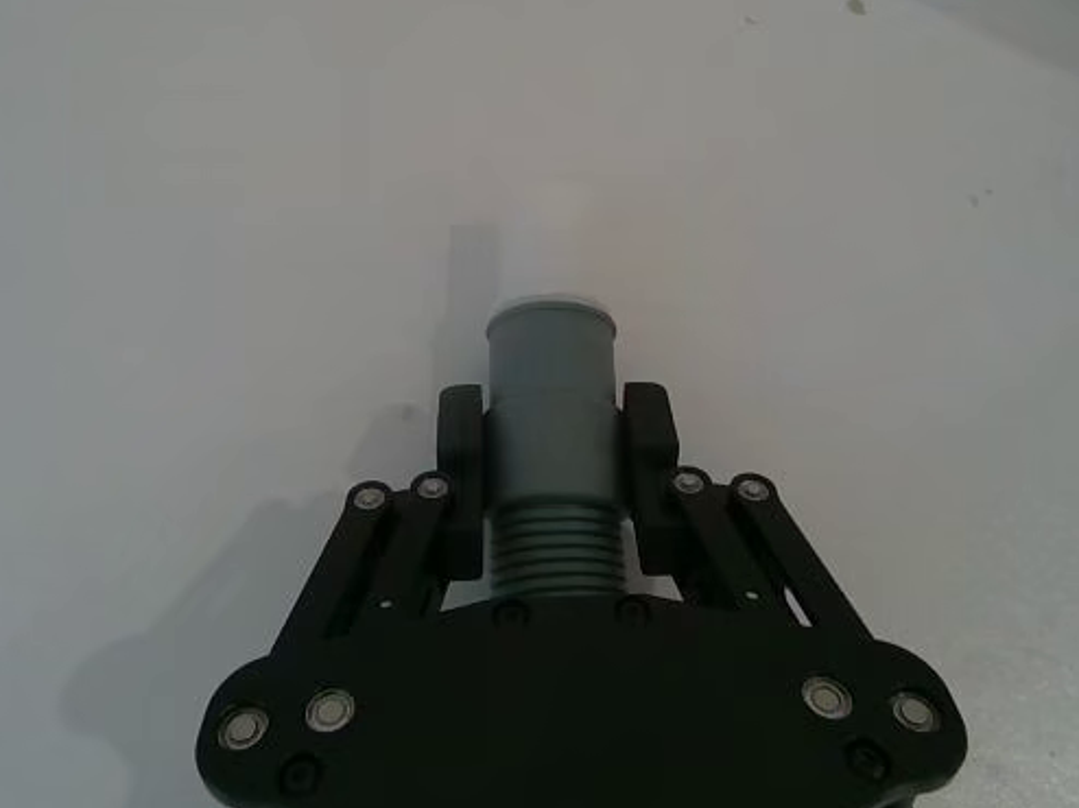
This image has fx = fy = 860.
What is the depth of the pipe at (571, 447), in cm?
15.6
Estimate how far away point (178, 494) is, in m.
0.167
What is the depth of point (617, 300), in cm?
18.4
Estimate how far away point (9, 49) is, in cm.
22.6
